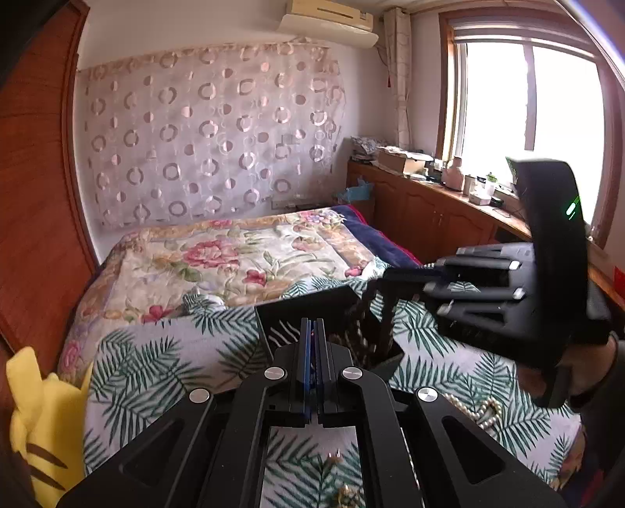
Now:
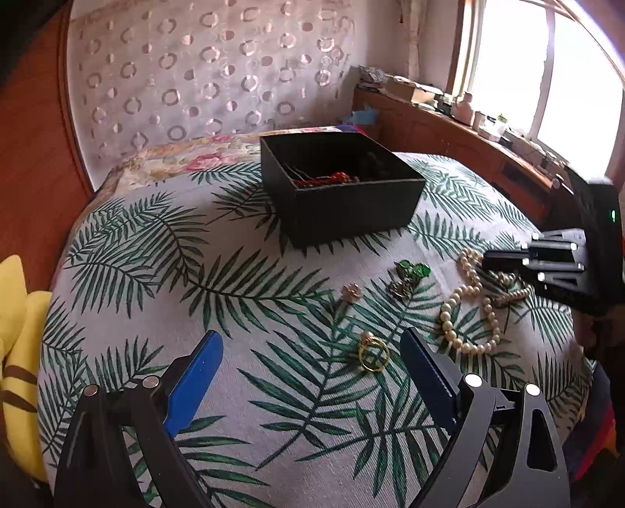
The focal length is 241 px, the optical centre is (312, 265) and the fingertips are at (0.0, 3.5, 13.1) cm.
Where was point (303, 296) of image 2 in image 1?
[298, 460]
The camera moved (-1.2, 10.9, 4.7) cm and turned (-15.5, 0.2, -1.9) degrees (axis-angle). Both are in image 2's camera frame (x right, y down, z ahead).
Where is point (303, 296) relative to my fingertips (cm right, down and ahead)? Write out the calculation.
In image 1: (298, 460)
Lens distortion: too large to triangulate
Estimated depth ≈ 16.9 cm
Right of the camera = (x - centre x) · depth / focal length = (303 - 312) · 16.9 / 241 = -0.6 cm
Down from the camera = (y - centre y) · depth / focal length = (296 - 265) · 16.9 / 241 = 2.2 cm
Offset = (right, down, depth) - fingertips = (-0.6, 2.2, 16.9) - (0.0, 3.5, 13.1) = (-0.6, -1.3, 3.8) cm
Between the fingers? no
